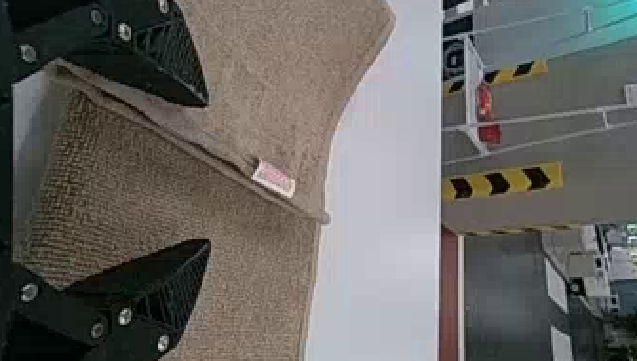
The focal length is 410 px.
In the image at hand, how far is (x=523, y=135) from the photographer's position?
1959 mm

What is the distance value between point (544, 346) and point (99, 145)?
6083mm

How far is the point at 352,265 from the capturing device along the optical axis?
13.17 inches

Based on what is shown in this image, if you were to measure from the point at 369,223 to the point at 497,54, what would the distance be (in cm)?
225.9

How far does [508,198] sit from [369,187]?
6.534 feet

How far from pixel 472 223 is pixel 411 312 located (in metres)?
2.32

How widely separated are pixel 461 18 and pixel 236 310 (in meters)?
2.71

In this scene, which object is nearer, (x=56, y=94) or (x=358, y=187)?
(x=56, y=94)

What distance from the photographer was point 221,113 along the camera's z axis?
0.24 m

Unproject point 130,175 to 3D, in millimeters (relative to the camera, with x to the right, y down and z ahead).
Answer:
(-85, -2, 196)

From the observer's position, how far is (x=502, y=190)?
6.591 feet

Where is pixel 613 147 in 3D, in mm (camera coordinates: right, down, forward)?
(1315, -148, 1713)

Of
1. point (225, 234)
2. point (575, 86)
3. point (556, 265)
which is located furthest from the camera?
point (556, 265)

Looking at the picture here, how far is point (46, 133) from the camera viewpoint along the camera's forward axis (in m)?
0.18

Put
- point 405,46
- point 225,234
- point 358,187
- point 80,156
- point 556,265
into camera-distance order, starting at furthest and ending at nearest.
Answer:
point 556,265 → point 405,46 → point 358,187 → point 225,234 → point 80,156

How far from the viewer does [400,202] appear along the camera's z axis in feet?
1.35

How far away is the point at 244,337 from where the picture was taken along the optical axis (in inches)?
9.17

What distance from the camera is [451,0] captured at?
1.96m

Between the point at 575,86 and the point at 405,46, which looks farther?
the point at 575,86

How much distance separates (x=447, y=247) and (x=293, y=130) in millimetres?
2704

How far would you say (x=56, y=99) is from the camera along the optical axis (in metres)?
0.19

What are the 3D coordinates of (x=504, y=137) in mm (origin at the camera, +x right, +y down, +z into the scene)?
(947, -218, 2012)
